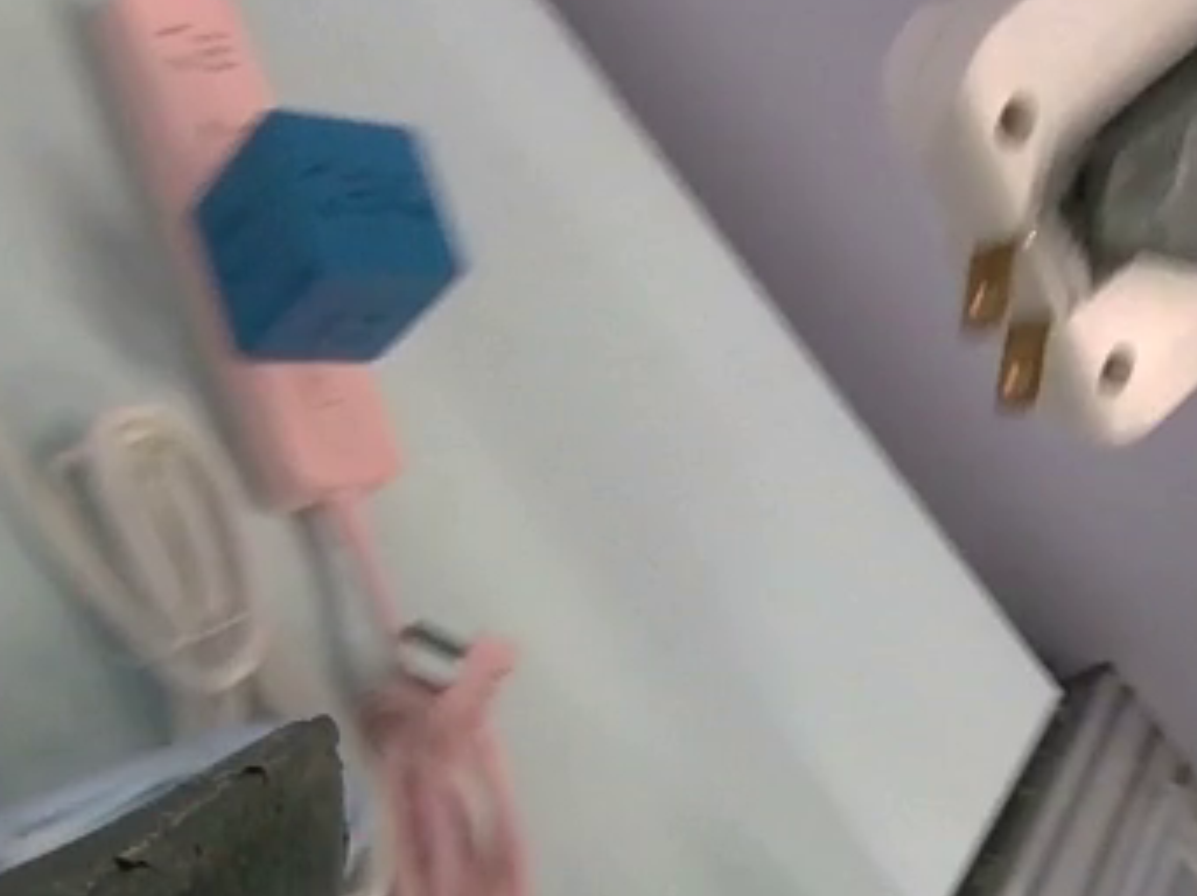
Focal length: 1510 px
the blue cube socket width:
0.08 m
